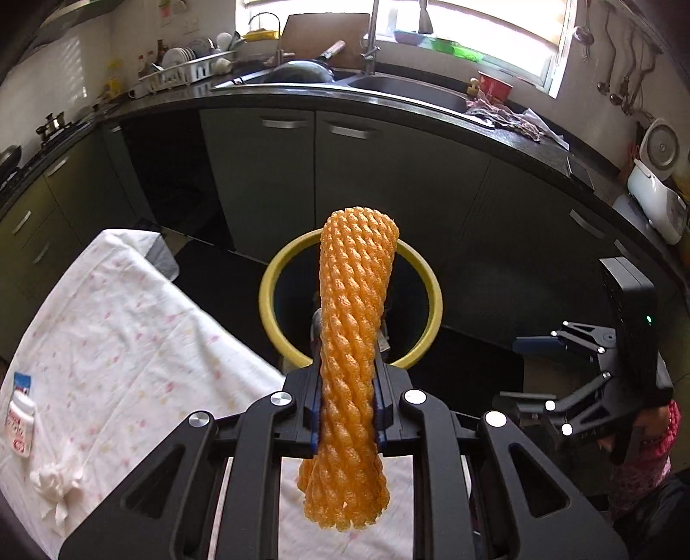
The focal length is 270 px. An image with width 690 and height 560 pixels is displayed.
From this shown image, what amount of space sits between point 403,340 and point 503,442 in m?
0.35

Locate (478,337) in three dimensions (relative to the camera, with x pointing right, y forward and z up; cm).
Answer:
(54.1, 94.0, -21.5)

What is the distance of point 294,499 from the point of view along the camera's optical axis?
0.507ft

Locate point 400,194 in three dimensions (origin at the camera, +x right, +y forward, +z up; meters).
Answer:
(0.143, 0.615, 0.220)

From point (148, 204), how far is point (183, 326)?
133.5 centimetres

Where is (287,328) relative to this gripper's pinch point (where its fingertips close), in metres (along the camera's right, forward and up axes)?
(-0.076, 0.231, -0.027)

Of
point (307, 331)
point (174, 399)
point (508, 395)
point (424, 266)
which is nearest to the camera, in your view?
point (508, 395)

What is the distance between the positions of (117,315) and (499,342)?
1142 millimetres

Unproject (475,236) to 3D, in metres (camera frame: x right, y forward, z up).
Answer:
(0.343, 0.616, 0.121)

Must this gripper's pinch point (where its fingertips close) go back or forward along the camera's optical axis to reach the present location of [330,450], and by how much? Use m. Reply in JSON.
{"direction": "back", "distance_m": 0.060}

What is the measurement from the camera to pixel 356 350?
9.0 cm

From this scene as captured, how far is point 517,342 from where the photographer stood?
227 millimetres

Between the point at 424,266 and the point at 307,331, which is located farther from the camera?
the point at 307,331

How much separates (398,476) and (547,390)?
3.687 feet

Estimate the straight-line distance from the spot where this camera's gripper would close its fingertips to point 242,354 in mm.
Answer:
138

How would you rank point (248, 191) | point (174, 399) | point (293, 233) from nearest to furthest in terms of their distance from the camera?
1. point (174, 399)
2. point (248, 191)
3. point (293, 233)

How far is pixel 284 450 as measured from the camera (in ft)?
0.21

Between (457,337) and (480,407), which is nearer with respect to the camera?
(480,407)

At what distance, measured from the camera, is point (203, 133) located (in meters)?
0.66

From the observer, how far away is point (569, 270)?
0.54 metres

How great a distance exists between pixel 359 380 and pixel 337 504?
0.04 meters

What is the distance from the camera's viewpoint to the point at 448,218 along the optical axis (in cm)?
61.2

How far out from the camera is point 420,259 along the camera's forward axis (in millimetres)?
369

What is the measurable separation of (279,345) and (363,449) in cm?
22.7

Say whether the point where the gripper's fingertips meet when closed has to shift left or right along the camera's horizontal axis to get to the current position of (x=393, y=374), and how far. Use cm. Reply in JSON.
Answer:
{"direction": "right", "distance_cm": 1.9}

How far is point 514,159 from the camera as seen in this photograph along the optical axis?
42.0cm

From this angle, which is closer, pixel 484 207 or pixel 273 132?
pixel 484 207
